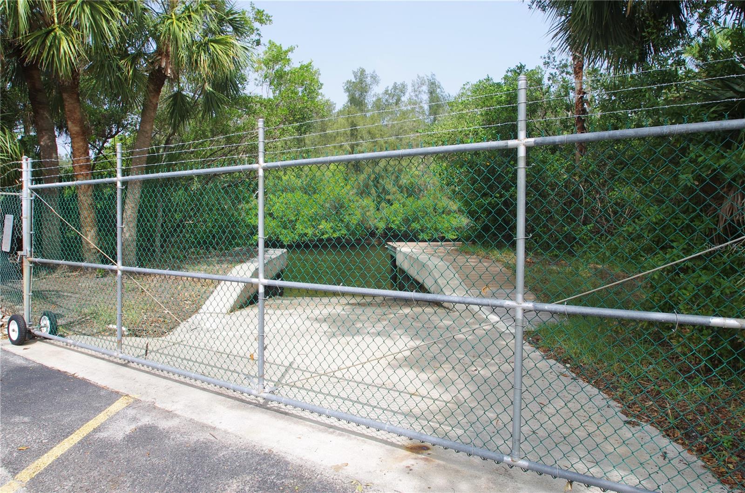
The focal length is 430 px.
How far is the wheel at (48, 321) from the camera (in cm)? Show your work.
Endpoints: (48, 310), (48, 334)
Real span ≈ 29.1 cm
Apparent span = 334 - 310 = 24 px
Depth = focal length · real span / apparent span = 430 · 29.1 / 24 = 521.4 cm
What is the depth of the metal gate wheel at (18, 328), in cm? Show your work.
Endpoints: (16, 314), (16, 345)
Real span ≈ 37.1 cm
Apparent span = 345 - 314 = 31 px
Depth = focal length · real span / apparent span = 430 · 37.1 / 31 = 514.6 cm
